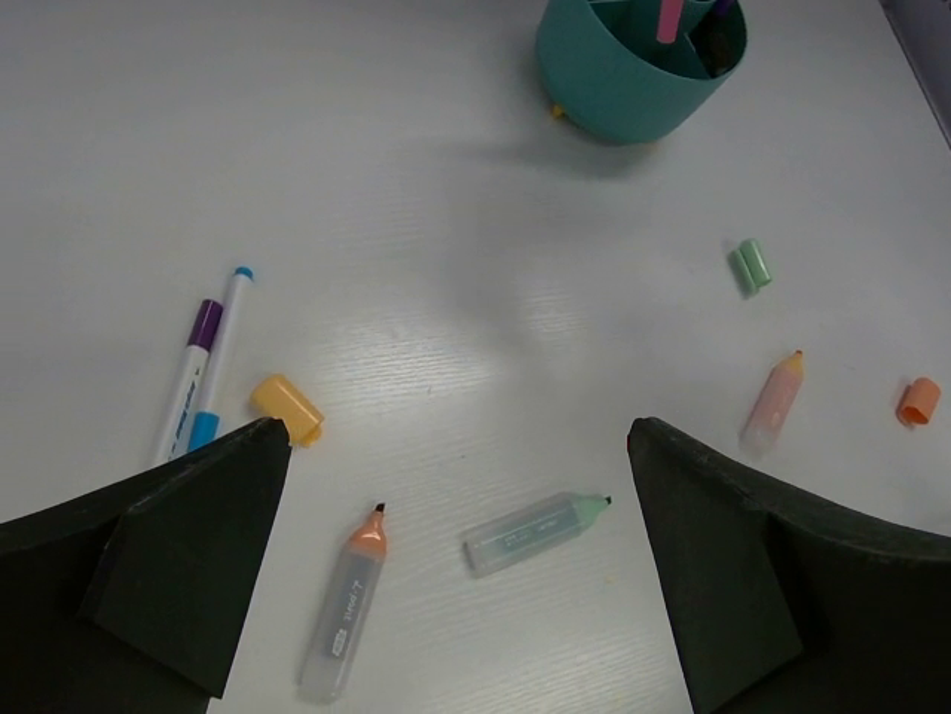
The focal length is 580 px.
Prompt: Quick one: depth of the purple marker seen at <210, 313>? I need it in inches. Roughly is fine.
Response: 13

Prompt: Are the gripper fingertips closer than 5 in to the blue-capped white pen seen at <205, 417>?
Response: no

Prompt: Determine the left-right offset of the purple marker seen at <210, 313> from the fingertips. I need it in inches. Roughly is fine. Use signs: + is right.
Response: -6

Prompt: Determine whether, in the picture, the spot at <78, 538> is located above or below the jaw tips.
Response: below

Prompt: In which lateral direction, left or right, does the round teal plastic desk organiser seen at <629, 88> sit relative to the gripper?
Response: right

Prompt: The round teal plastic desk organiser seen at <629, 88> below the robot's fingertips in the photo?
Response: no

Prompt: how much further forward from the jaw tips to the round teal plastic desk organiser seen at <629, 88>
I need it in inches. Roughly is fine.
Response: 13

